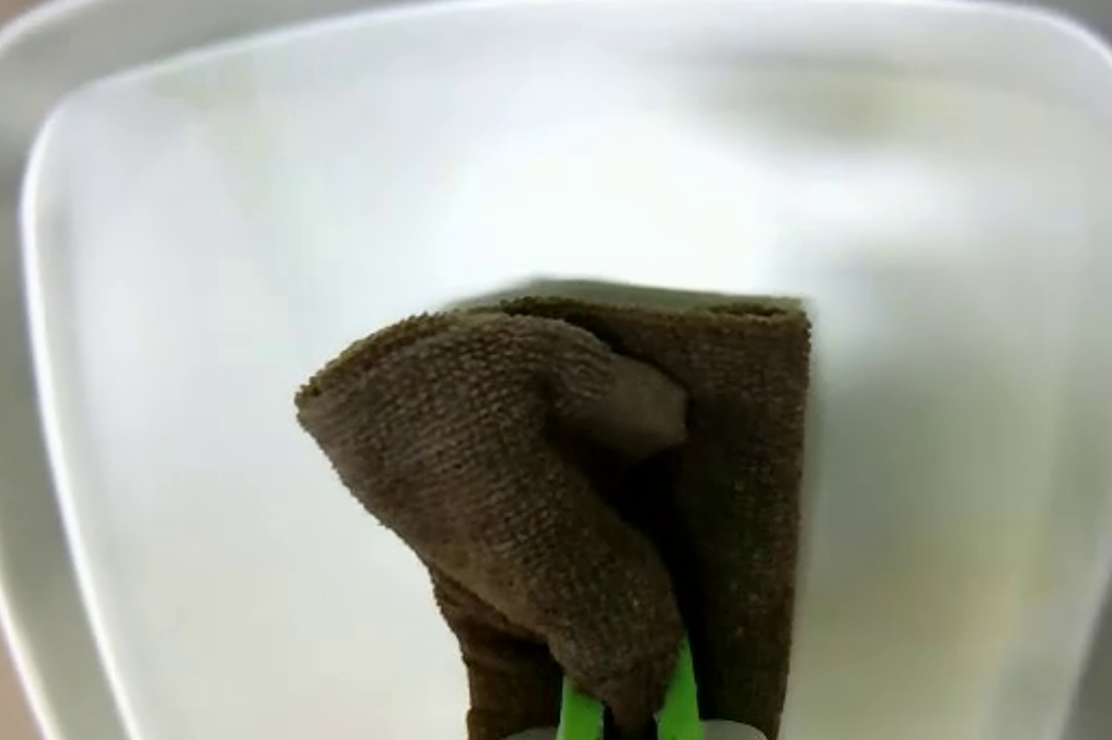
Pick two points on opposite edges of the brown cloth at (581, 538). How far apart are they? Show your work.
Actual size ≈ 7.1 cm
Endpoints: (541, 300), (610, 710)
Size in the image = √((610 − 541)² + (710 − 300)²) = 416 px
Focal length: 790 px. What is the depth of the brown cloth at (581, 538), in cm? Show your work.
Depth = focal length × actual size ÷ size in the image = 790 × 7.1 ÷ 416 = 13.5 cm
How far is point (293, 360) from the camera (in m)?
0.159
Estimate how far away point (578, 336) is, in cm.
12.3
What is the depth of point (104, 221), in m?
0.159
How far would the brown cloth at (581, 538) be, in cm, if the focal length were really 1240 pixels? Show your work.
Depth = focal length × actual size ÷ size in the image = 1240 × 7.1 ÷ 416 = 21.2 cm
